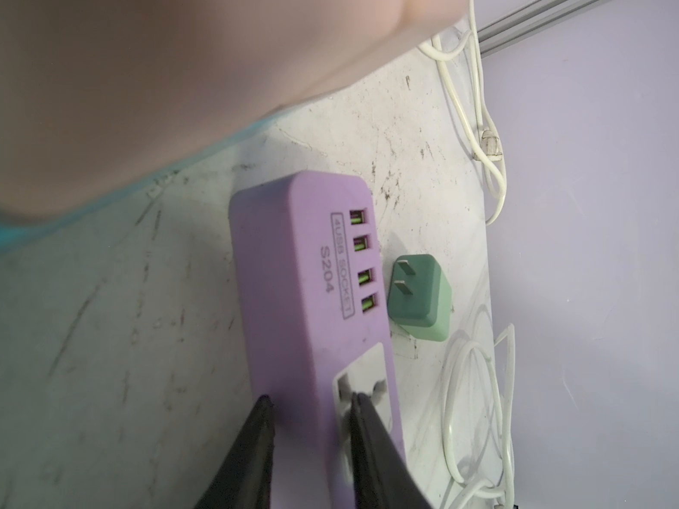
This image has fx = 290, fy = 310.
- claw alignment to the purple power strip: right by 0.2 centimeters; up by 2.9 centimeters
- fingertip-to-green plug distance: 10.6 centimeters
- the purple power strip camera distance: 8.7 centimeters
